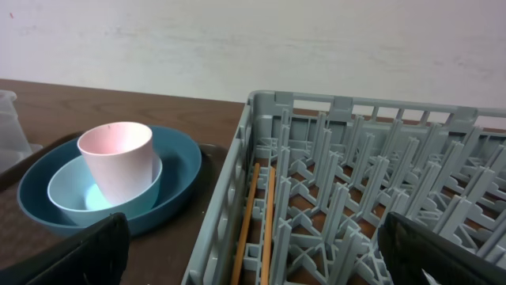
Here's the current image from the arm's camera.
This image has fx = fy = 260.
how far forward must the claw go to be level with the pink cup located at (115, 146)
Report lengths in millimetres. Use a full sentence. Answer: The approach-axis offset between the TCP and the pink cup located at (115, 146) is 211 millimetres.
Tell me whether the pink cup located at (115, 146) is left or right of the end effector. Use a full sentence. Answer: Relative to the gripper, the pink cup located at (115, 146) is on the left.
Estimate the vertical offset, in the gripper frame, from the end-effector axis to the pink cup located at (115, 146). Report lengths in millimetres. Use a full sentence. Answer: In the tool frame, the vertical correction needed to align with the pink cup located at (115, 146) is 64 millimetres down.
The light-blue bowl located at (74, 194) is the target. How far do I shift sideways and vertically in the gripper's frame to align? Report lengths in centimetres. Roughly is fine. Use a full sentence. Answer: The sideways and vertical offset from the gripper's axis to the light-blue bowl located at (74, 194) is 21 centimetres to the left and 11 centimetres down.
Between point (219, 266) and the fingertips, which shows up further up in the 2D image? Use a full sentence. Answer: The fingertips are further up in the 2D image.
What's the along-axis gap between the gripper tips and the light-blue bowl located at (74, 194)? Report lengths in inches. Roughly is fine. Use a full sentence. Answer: Moving straight along its axis, the tool tip reaches the level of the light-blue bowl located at (74, 194) after 7 inches.
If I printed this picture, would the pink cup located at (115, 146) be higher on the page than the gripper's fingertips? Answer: Yes.
